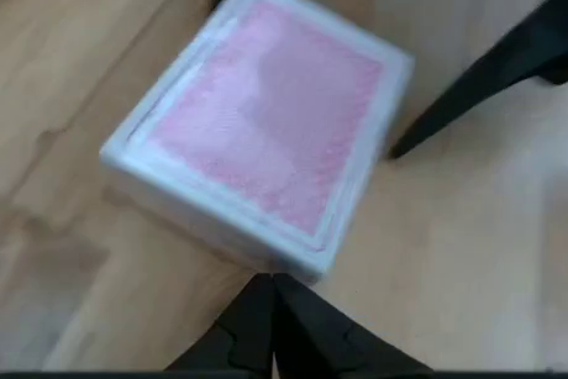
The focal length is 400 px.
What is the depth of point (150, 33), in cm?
14.4
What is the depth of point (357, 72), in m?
0.130
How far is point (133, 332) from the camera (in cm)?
10.3
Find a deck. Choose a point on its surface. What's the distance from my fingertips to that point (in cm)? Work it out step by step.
Where the fingertips would meet: pixel (276, 292), depth ~ 11.0 cm
Deck: pixel (256, 126), depth ~ 11.3 cm
Forward = object depth - fingertip depth = 11.3 - 11.0 = 0.3 cm
Right of the fingertips ~ -0.5 cm
Down from the fingertips ~ -4.6 cm
Total distance = sqrt(forward**2 + right**2 + down**2) = sqrt(0.3**2 + (-0.5)**2 + (-4.6)**2) = 4.6 cm
